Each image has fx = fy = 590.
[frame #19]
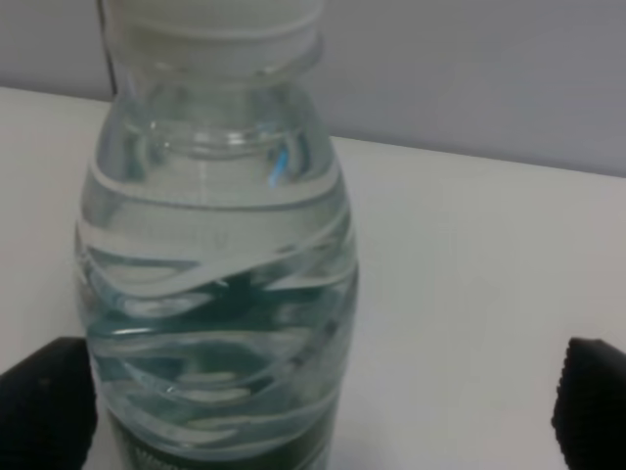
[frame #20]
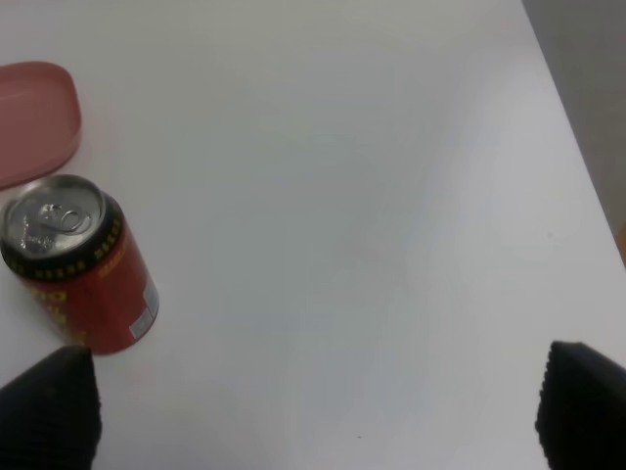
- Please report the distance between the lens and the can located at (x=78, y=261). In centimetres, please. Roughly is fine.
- It's 32 centimeters away.
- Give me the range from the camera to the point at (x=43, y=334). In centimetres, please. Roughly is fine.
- I'd say 40 centimeters.
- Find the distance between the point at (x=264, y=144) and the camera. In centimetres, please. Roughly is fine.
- About 51 centimeters from the camera.
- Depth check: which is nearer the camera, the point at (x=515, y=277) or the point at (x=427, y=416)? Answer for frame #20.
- It looks like the point at (x=427, y=416) is nearer.
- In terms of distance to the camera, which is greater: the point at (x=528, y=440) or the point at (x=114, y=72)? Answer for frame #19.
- The farther one is the point at (x=114, y=72).
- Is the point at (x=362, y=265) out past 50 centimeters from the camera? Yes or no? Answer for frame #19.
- no
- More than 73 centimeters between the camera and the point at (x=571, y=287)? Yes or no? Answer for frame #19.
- no
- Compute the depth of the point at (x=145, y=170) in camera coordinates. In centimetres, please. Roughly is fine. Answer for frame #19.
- About 35 centimeters.
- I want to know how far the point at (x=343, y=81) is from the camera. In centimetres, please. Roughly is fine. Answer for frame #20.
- 55 centimeters.
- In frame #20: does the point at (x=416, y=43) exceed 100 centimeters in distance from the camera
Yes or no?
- no
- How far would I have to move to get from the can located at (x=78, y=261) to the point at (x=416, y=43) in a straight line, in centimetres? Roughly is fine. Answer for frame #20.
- It's about 41 centimeters.
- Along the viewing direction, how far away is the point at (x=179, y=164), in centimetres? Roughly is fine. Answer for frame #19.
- Estimated at 35 centimeters.
